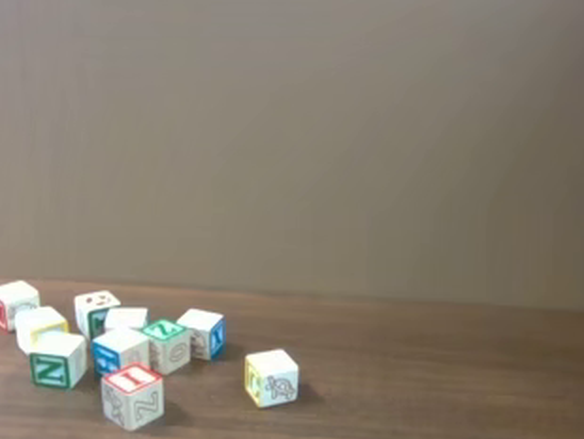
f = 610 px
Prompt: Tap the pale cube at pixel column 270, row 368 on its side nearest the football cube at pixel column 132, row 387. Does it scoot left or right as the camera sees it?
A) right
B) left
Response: A

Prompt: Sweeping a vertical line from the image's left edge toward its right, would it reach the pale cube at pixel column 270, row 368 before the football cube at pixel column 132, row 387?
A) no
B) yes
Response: A

